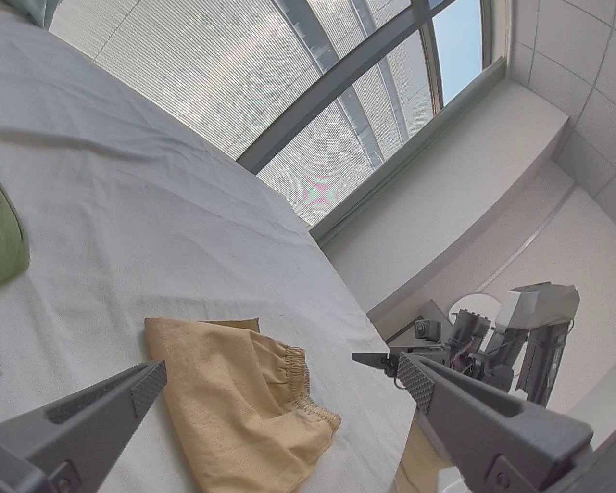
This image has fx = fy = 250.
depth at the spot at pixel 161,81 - 856 millimeters
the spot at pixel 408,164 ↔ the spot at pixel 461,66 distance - 1095 millimeters
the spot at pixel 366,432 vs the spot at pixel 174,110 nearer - the spot at pixel 366,432
